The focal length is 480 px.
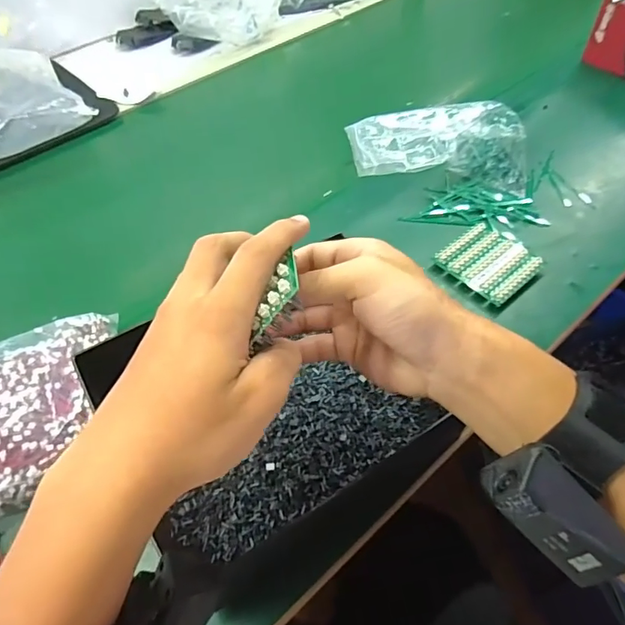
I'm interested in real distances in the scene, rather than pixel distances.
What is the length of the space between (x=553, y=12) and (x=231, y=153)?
0.86 metres

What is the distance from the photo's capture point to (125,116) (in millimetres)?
778

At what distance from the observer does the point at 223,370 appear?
19.8 centimetres

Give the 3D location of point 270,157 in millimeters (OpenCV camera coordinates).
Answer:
(-89, -332, 1045)

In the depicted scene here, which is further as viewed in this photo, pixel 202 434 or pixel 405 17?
pixel 405 17

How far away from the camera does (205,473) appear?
7.63 inches

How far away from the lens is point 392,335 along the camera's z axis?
0.24 metres

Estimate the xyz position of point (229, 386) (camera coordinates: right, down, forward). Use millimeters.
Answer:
(-34, 31, 197)

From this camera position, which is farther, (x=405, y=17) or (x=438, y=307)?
(x=405, y=17)

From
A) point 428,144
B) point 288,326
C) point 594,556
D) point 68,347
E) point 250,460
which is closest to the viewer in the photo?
point 594,556

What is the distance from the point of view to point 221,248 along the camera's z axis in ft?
0.81

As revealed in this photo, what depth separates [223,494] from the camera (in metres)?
0.33

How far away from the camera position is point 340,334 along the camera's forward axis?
292 millimetres

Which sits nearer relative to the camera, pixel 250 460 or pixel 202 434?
pixel 202 434

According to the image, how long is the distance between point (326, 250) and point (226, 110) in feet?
2.40

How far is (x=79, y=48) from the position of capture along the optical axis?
37.51 inches

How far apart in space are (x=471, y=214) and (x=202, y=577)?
467 millimetres

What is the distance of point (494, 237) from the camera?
1.685 ft

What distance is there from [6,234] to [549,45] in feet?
4.13

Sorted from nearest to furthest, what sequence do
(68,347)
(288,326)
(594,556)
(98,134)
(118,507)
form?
1. (118,507)
2. (594,556)
3. (288,326)
4. (68,347)
5. (98,134)

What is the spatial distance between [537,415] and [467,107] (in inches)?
20.78

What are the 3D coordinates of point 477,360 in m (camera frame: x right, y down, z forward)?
(0.082, 0.024, 0.236)

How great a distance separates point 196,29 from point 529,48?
0.86 meters
